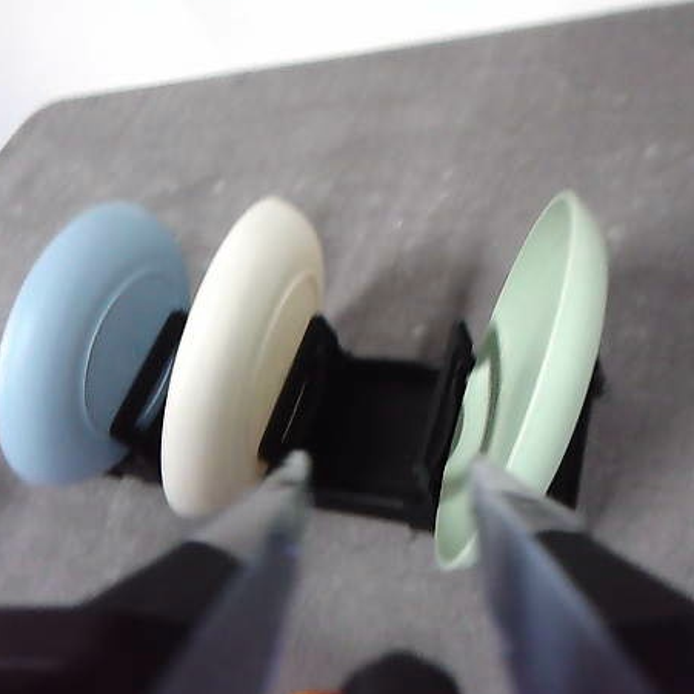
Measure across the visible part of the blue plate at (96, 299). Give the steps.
Physical size ≈ 17.2 cm
Edges: (27, 481), (141, 210)
Apparent size = √((141 - 27)² + (481 - 210)²) = 294 px
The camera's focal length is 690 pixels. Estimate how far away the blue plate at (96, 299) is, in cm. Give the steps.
Depth = focal length · physical size / apparent size = 690 · 17.2 / 294 = 40.4 cm
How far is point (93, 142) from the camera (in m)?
0.869
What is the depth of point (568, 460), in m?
0.393
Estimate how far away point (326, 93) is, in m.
0.745
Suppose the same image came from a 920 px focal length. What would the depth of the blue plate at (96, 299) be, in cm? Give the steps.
Depth = focal length · physical size / apparent size = 920 · 17.2 / 294 = 53.8 cm
